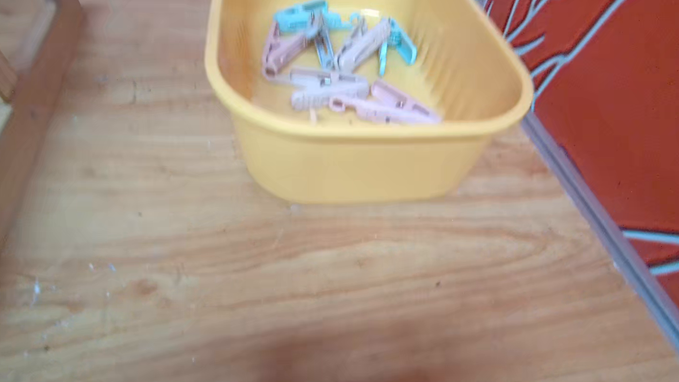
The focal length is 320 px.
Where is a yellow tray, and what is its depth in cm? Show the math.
Pixel: (345, 159)
Edges: (208, 77), (529, 77)
Span in pixels = 529 - 208 = 321 px
True span ≈ 16.0 cm
Distance = focal length * true span / span in pixels = 320 * 16.0 / 321 = 16.0 cm
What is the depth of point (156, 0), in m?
0.30
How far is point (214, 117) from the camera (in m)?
0.22
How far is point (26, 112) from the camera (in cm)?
18.6
